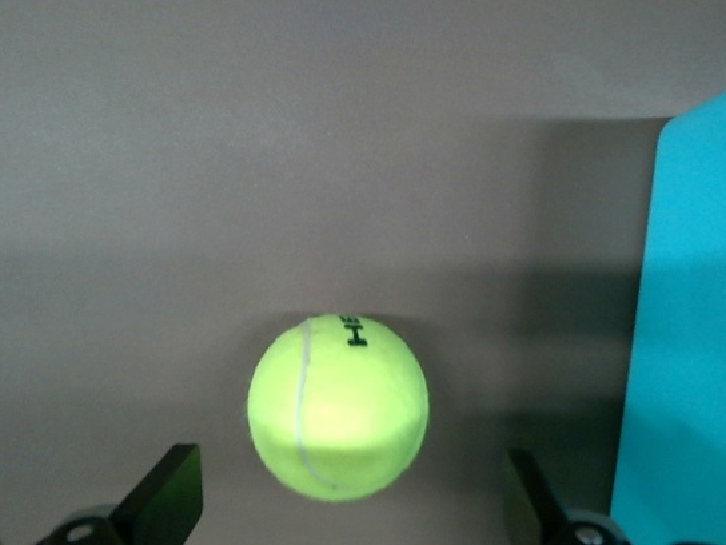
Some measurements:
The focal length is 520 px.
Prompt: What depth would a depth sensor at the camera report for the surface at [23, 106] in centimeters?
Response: I'd estimate 21.4 centimetres.

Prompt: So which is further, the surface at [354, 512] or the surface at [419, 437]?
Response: It would be the surface at [354, 512].

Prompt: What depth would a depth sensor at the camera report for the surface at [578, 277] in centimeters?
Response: It's about 21.6 centimetres away.

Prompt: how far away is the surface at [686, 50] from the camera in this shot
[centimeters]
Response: Approximately 20.4 centimetres.

